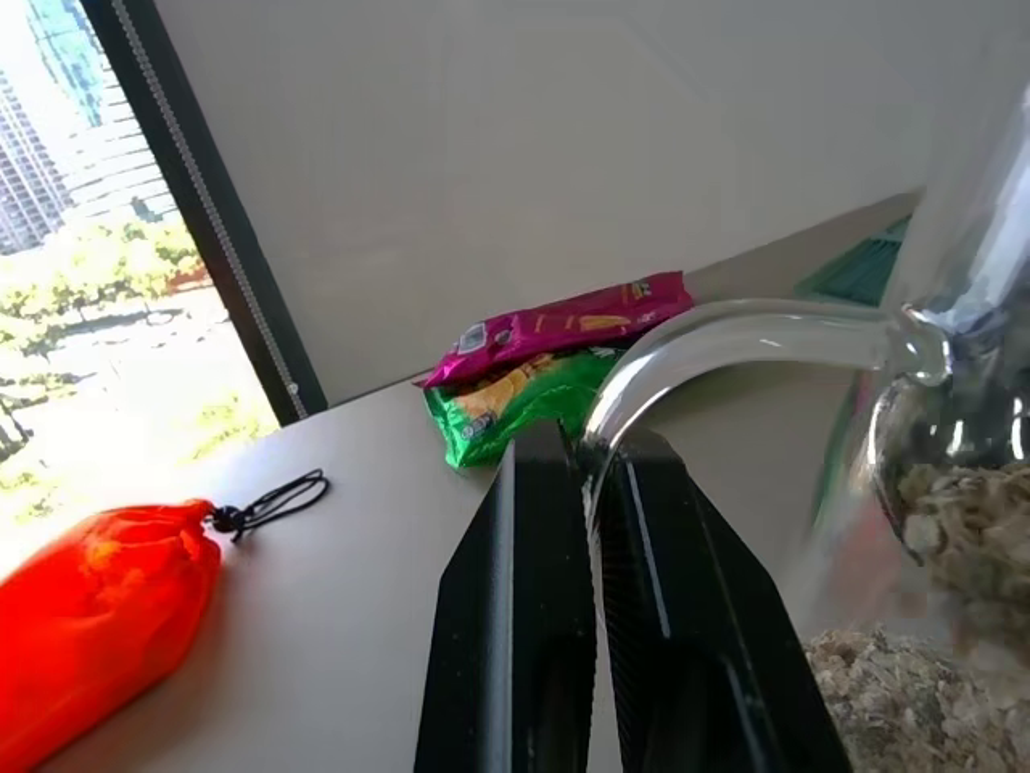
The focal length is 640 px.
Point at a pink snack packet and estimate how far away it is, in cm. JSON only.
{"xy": [477, 350], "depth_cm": 44.2}
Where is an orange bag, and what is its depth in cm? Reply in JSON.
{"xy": [102, 611], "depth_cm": 26.6}
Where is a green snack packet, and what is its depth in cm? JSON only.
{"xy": [477, 417], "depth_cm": 38.1}
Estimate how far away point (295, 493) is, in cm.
39.9
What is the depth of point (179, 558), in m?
0.305
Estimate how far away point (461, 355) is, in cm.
44.5
